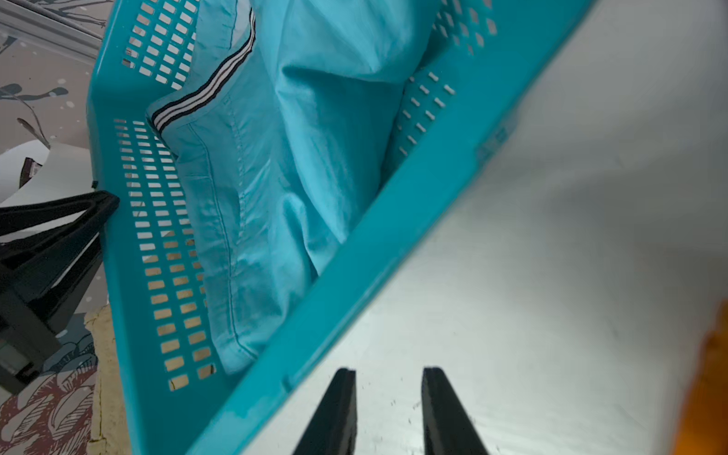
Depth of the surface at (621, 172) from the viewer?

About 12.7 cm

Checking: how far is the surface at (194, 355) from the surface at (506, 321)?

About 17.8 cm

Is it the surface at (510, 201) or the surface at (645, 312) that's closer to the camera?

The surface at (645, 312)

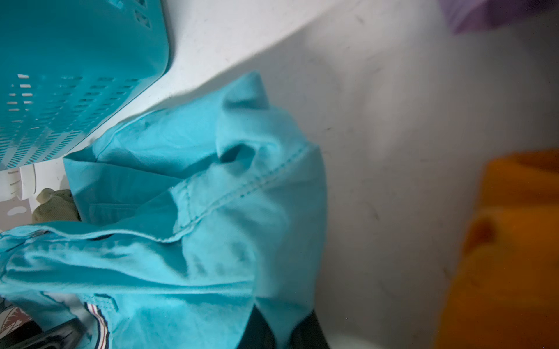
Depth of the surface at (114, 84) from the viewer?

About 12.0 cm

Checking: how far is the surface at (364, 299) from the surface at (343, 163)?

About 5.5 cm

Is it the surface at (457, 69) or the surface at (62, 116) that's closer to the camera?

The surface at (457, 69)

